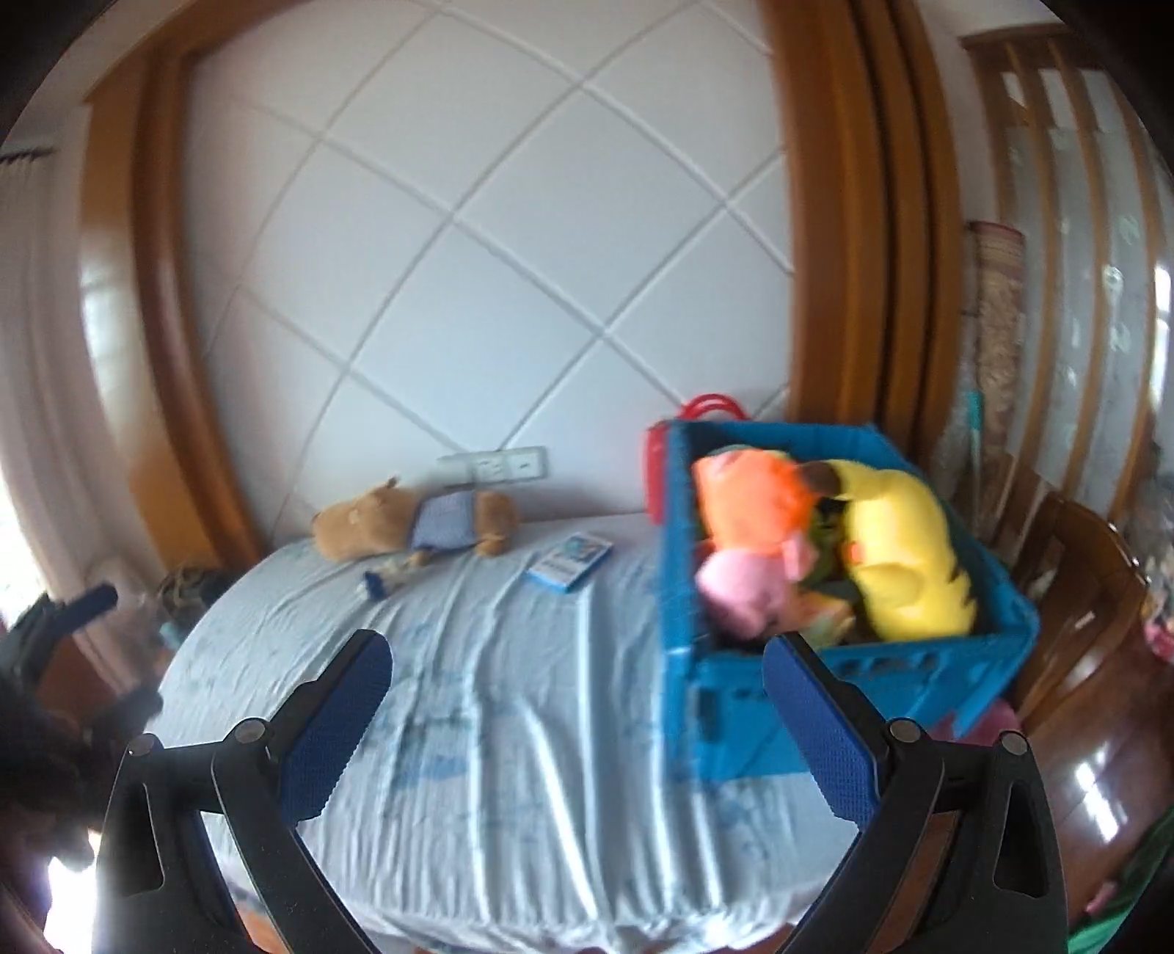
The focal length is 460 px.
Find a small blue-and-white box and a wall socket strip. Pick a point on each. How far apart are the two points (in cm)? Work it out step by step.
Small blue-and-white box: at (571, 562), depth ≈ 97.2 cm
Wall socket strip: at (492, 464), depth ≈ 110.0 cm
Difference across the image ≈ 29.4 cm
Depth difference = 110.0 - 97.2 = 12.8 cm
Distance = √(difference across the image² + depth difference²) = √(29.4² + 12.8²) = 32.1 cm
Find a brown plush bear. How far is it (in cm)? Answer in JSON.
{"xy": [412, 518], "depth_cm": 99.7}
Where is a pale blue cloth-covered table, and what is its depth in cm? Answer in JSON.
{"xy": [514, 705], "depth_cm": 67.4}
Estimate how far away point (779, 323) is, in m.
0.954
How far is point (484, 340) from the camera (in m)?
0.955
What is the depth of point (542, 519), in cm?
118.4
